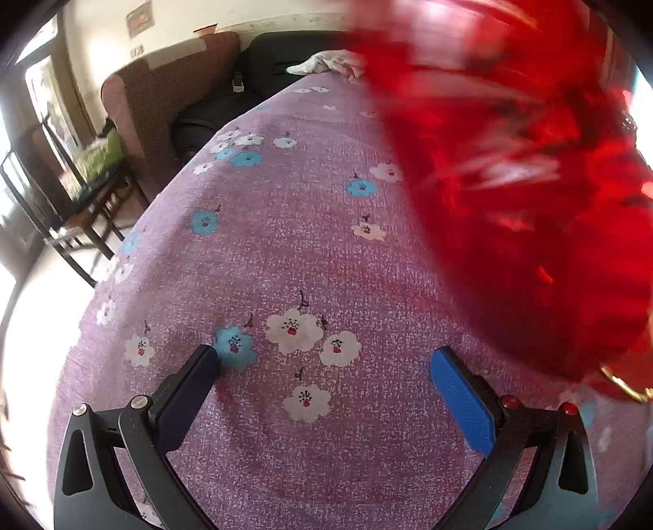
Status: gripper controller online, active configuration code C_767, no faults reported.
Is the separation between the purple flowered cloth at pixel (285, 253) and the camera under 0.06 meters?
no
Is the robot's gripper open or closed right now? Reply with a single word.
Open
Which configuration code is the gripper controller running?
The active configuration code is C_767.
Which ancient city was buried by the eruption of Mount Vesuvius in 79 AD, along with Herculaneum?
Pompeii was buried by that eruption along with Herculaneum.
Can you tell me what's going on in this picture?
A gripper with two dark jaws hovers over a purple cloth with white and blue flowers, with a shiny red object close to the camera and a chair and sofa seating in the background.
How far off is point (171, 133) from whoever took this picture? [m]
I'd say 0.907 meters.
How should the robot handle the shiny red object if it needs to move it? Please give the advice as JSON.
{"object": "shiny red object", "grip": "gentle", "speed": "slow", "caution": "avoid squeezing hard, since it may be fragile"}
